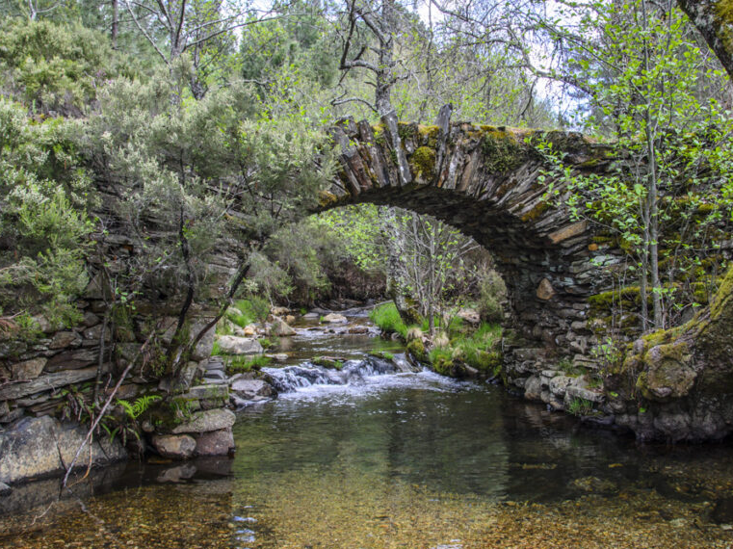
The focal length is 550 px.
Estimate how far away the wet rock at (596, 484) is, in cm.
457.4
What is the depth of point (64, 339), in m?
4.78
